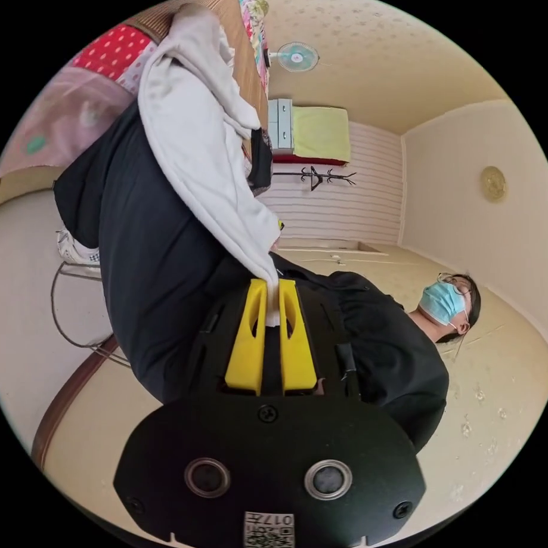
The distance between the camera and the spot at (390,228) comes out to 286 centimetres.
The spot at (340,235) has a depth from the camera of 298 centimetres.
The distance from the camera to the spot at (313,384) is 6 centimetres.
